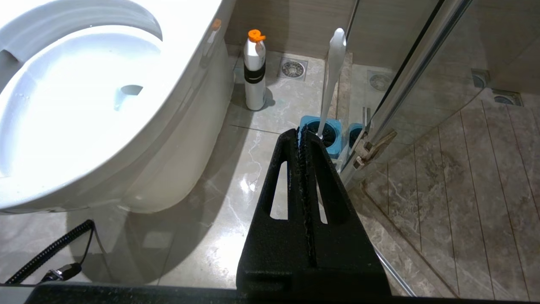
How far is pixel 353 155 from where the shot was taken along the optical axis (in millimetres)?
535

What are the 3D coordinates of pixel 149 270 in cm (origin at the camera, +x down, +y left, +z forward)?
(29.0, 29.7, 66.8)

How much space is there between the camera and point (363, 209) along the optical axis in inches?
27.44

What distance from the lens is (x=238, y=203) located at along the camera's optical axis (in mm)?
744

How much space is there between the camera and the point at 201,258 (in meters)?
0.679

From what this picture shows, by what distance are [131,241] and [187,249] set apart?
150 mm

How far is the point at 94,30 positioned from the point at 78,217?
481 millimetres

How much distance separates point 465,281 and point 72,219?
1.002 meters

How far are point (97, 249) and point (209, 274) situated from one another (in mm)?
297

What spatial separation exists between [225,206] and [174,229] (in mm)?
142

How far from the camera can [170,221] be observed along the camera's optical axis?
0.720 meters

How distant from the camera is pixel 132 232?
71.1cm

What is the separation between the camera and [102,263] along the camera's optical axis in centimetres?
67.4

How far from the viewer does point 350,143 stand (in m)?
0.558

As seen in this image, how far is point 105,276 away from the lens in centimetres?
65.7

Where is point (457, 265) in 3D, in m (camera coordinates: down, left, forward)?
(0.274, -0.455, 0.656)

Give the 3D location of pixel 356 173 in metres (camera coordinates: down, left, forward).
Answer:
(0.044, -0.174, 0.556)
